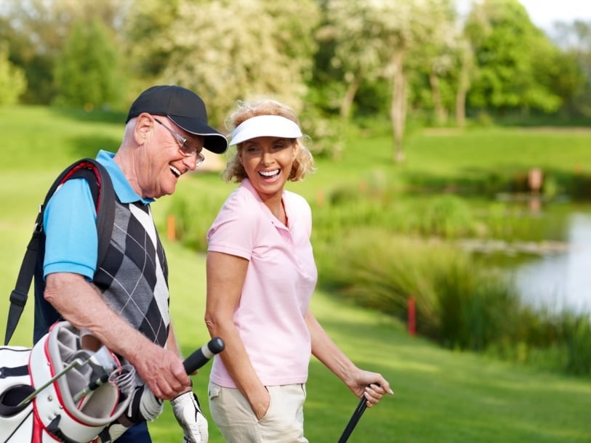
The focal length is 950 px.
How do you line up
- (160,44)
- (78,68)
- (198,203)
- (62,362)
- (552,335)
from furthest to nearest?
(78,68) > (160,44) > (198,203) > (552,335) > (62,362)

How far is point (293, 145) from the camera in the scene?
318 centimetres

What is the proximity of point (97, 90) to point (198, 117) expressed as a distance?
5708cm

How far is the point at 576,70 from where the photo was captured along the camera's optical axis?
75.2 meters

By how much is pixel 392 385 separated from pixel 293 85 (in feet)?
102

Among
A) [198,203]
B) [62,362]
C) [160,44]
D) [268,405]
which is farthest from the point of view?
[160,44]

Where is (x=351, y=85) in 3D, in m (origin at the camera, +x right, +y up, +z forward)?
(2.66, 6.48, 45.16)

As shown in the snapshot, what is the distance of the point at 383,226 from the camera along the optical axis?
63.1 feet

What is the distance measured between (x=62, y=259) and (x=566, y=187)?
109 feet

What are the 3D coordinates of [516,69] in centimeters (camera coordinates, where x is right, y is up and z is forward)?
(1628, 1122, 7012)

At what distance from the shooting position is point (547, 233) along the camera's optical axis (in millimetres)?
22552

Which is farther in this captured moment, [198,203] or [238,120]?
[198,203]

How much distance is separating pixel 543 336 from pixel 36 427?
9.34m

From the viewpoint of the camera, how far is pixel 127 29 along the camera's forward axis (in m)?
43.0

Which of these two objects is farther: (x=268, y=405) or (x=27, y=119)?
(x=27, y=119)

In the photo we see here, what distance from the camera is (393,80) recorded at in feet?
149

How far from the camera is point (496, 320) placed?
10854 millimetres

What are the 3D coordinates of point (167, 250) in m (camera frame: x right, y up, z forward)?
(-2.15, -0.48, 15.90)

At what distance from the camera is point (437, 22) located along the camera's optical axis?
4007cm

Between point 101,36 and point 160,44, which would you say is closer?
point 160,44

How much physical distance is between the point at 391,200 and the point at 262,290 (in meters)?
24.6

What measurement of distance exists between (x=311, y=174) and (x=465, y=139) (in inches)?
1646

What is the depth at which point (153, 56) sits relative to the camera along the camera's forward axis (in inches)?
1615
